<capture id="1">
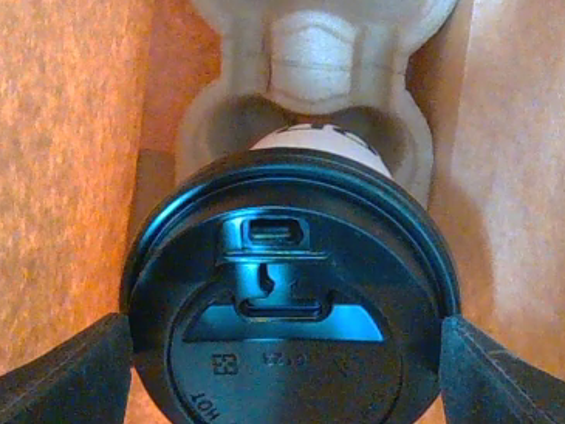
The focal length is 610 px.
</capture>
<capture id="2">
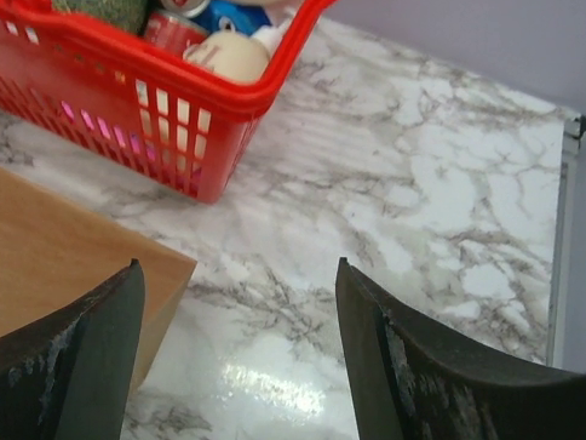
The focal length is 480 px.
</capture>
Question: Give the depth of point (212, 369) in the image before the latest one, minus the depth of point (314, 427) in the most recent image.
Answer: -28.7 centimetres

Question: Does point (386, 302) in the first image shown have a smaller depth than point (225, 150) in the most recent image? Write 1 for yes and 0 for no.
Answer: 1

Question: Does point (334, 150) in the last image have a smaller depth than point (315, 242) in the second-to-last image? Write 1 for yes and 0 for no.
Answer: 0

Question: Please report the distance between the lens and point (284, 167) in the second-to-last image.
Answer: Approximately 14.1 centimetres

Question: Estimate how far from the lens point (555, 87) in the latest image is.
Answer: Approximately 62.0 centimetres

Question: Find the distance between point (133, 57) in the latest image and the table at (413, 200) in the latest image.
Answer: Approximately 36.6 centimetres

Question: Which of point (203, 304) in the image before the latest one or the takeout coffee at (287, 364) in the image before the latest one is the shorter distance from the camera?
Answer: The takeout coffee at (287, 364) in the image before the latest one

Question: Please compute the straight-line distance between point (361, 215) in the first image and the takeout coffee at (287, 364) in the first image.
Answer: Approximately 4.3 centimetres

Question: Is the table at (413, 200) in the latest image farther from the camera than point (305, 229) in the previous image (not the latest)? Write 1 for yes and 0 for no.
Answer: 1

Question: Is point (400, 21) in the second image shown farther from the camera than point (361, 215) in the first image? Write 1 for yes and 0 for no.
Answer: 1

